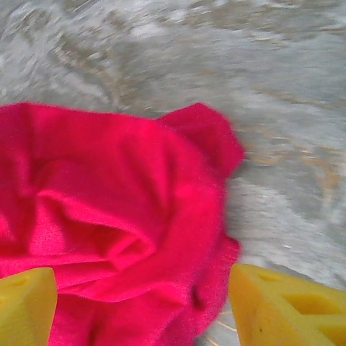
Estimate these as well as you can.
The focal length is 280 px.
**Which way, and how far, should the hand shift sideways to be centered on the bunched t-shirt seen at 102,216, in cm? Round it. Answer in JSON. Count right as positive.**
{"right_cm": -2}

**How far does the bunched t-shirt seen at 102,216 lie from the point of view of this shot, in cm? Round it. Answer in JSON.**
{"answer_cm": 17}

